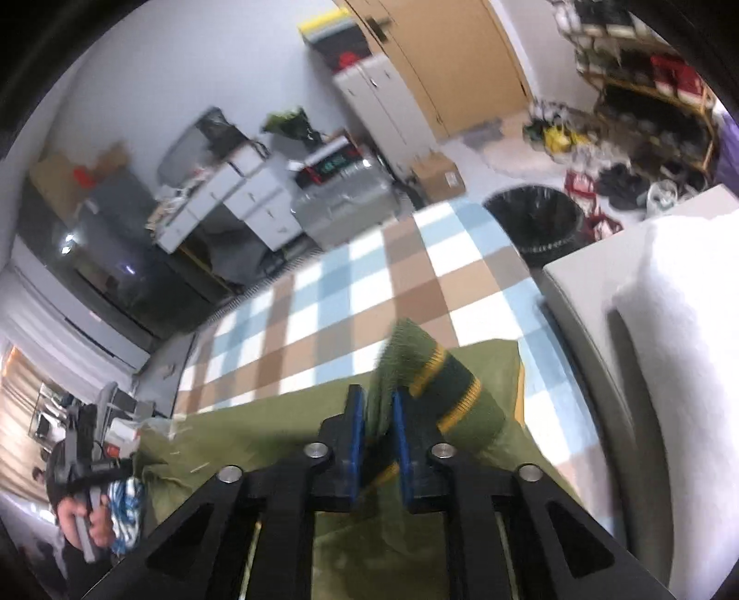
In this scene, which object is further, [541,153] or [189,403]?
[541,153]

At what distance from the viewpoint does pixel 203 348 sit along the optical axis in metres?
0.582

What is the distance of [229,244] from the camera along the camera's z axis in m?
1.662

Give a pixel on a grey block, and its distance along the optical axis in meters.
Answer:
(582,285), 0.188 meters

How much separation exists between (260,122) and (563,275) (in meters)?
1.833

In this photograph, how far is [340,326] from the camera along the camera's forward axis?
389 millimetres

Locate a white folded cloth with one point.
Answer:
(682,323)

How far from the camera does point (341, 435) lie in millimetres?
87

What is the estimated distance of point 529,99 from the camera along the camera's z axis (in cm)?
132.8

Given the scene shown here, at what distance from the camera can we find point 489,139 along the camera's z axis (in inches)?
51.82

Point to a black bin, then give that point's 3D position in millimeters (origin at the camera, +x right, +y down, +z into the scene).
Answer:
[536, 222], at (384, -229, 571)

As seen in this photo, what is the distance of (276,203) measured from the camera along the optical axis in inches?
52.61

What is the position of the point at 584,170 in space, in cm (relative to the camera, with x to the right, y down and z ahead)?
(80.3, -56.8, 75.6)

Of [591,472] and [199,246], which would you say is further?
[199,246]

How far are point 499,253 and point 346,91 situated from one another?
113.3cm

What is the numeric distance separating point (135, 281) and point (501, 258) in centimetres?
219.4

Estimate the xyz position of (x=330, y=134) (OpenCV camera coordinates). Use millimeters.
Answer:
(-267, -1117, 1453)

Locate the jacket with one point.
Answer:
(277, 423)

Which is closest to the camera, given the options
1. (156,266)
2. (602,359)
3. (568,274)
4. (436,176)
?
(602,359)

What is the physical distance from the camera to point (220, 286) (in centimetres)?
181.6

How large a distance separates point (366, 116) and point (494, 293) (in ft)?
3.812
